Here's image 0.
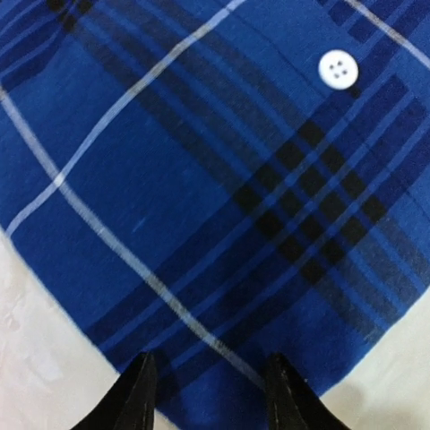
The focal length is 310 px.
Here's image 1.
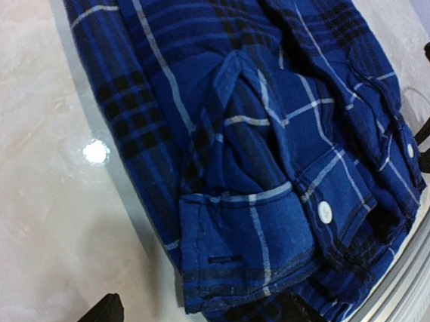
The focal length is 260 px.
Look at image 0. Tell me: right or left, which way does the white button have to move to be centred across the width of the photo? left
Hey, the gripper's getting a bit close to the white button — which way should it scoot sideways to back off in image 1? left
